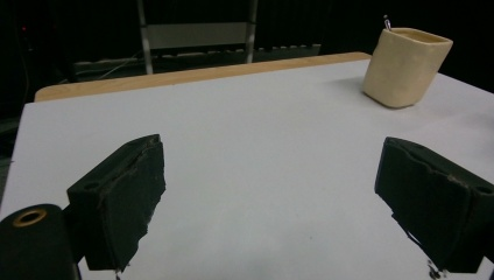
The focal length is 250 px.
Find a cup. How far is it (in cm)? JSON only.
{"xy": [406, 67], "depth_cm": 38.1}
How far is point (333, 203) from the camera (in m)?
0.249
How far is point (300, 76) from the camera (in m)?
0.501
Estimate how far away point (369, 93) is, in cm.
44.5
